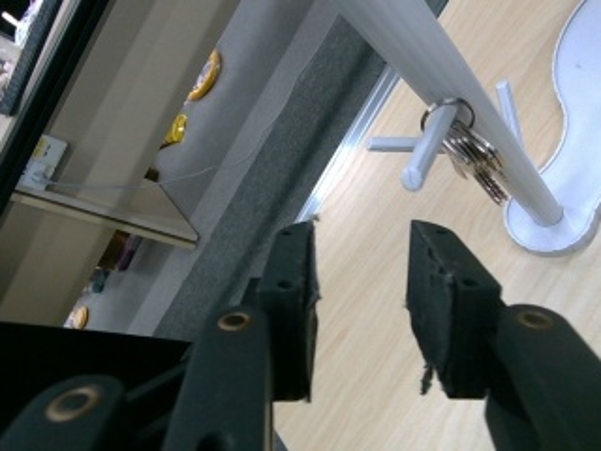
- Please identify which of the surface at <412, 68> and the keys @ <472, 156> is nearest the camera.
= surface at <412, 68>
